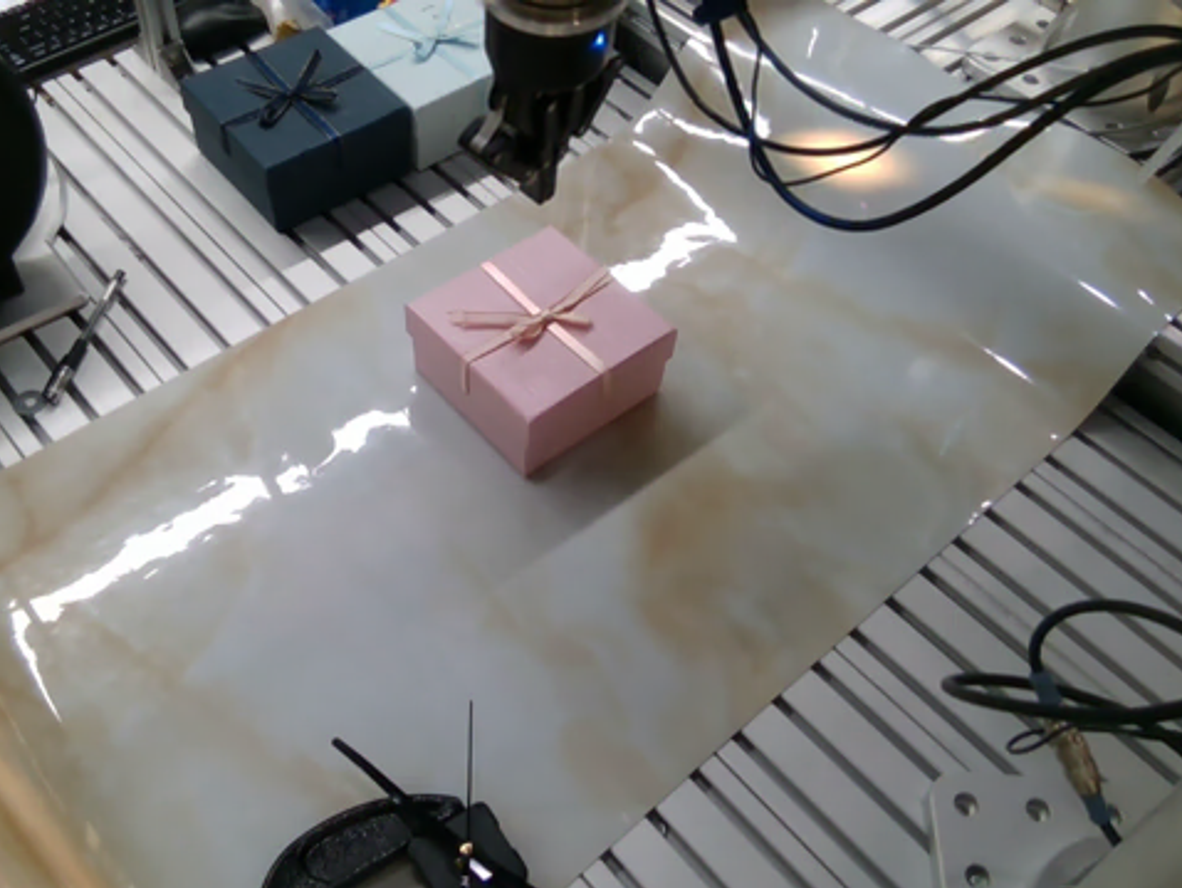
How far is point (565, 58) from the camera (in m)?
0.634
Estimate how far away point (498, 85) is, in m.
0.667
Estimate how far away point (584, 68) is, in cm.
64.7
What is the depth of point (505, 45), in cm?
63.9
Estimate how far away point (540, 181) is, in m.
0.758
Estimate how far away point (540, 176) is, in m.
0.755
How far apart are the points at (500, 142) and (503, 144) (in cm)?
0.2
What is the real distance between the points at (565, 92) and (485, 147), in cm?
6.6
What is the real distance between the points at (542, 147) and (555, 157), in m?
0.033
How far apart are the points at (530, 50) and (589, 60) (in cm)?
3.6
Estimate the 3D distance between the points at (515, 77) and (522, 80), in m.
0.005
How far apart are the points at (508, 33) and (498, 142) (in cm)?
7.5
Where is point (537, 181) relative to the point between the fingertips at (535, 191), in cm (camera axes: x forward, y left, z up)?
-2.2, -0.1, 0.2
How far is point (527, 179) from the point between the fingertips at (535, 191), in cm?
2.9
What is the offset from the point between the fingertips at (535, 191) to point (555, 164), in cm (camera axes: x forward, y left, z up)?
-2.9, -1.2, 1.1
